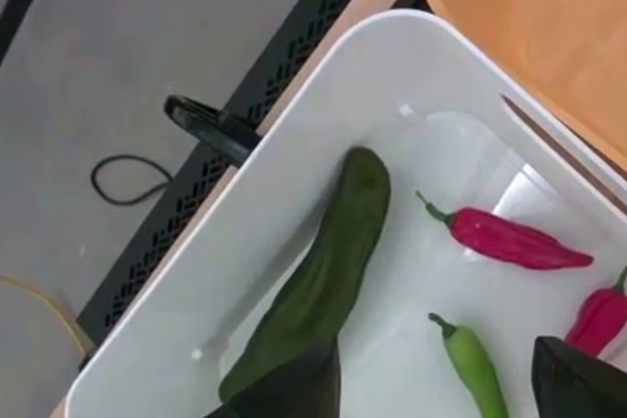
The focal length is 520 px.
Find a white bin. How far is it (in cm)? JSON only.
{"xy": [403, 94], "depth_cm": 18.7}
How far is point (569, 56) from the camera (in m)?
0.199
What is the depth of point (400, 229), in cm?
22.3
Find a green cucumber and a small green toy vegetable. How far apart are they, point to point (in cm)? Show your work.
Green cucumber: at (300, 323), depth: about 20.6 cm
Small green toy vegetable: at (467, 353), depth: about 20.8 cm
Offset across the image: about 6.8 cm
Depth offset = 20.8 - 20.6 = 0.2 cm
Distance = sqrt(offset across the image^2 + depth offset^2) = sqrt(6.8^2 + 0.2^2) = 6.8 cm
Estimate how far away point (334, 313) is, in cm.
20.6
